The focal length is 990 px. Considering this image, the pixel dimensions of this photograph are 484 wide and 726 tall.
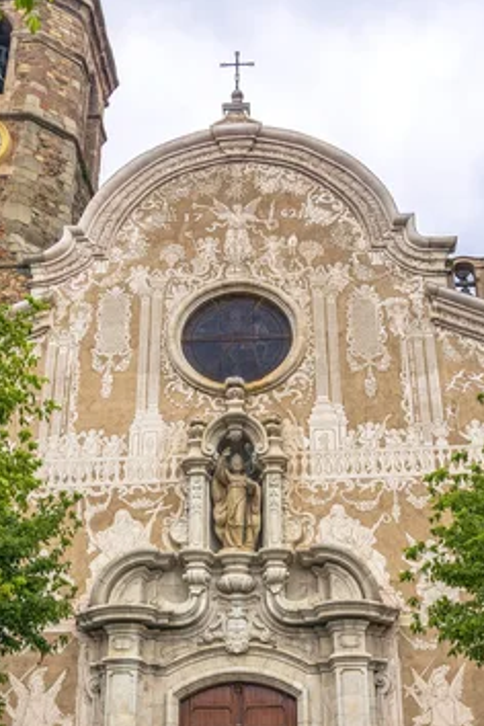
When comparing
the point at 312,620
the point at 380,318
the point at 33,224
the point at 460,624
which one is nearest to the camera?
the point at 460,624

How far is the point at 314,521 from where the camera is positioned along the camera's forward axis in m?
15.1

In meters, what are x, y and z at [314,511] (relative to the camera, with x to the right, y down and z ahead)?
(1.13, 2.30, 15.15)

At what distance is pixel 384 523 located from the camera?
14.9 m

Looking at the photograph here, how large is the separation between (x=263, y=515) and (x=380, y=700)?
331 cm

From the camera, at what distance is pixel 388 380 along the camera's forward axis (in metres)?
16.2

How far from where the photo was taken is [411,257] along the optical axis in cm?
1717

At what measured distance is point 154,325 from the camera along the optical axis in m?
17.1

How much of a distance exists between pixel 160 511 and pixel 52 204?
8.08 metres

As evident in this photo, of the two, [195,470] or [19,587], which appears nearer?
[19,587]

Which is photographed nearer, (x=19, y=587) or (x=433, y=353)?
(x=19, y=587)

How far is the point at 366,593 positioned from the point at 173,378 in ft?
16.4

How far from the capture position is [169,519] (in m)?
15.3

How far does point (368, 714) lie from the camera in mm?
13126

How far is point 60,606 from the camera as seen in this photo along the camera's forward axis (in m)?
11.1

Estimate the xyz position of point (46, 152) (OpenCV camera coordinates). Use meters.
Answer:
(-4.05, -4.31, 20.97)

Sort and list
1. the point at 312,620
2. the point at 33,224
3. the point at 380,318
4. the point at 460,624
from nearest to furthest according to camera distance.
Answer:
the point at 460,624, the point at 312,620, the point at 380,318, the point at 33,224

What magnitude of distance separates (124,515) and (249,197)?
6.44m

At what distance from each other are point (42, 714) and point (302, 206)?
32.1ft

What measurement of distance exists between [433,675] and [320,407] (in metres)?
4.64

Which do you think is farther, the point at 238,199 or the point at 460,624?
the point at 238,199

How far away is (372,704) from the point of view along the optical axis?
1333cm

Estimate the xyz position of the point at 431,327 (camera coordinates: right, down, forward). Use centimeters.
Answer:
(317, -59, 1663)
